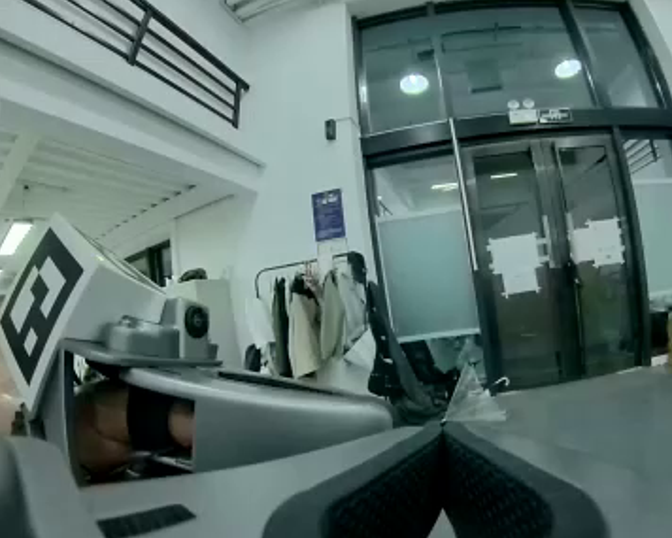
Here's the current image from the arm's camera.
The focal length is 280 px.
Q: Which object, the point at (295,50) or the point at (546,308), has more distance to the camera?
[A] the point at (295,50)
[B] the point at (546,308)
A: [A]
Q: Give me the range from the camera to the point at (195,225).
[A] 5.23m
[B] 2.30m
[C] 1.53m
[D] 3.47m
A: [D]
Q: The point at (546,308) is how far from the point at (520,404)?
[A] 0.97m
[B] 0.23m
[C] 0.37m
[D] 0.60m
A: [A]
Q: Could you check if the point at (520,404) is closer to the camera than 4m?
[A] Yes
[B] No
A: [A]
Q: Report the depth value at the point at (346,263).
[A] 2.41m
[B] 9.62m
[C] 19.24m
[D] 4.81m
A: [A]
Q: What is the distance between the camera and the point at (435,391)?
[A] 1.76m
[B] 3.68m
[C] 2.54m
A: [C]
